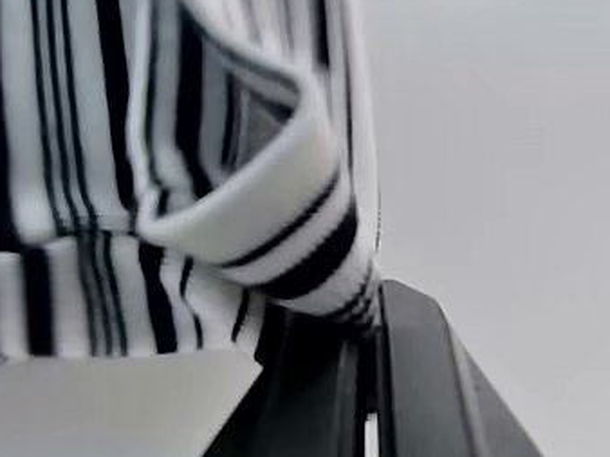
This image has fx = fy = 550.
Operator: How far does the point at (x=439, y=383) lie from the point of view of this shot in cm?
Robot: 6.5 centimetres.
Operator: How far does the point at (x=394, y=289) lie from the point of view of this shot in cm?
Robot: 8.3 centimetres.
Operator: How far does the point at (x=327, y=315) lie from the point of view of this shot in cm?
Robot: 7.6 centimetres.
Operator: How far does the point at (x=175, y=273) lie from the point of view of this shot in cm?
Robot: 8.5 centimetres.
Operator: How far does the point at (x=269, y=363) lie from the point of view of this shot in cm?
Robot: 7.2 centimetres.
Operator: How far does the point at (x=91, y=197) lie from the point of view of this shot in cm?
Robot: 10.0 centimetres.
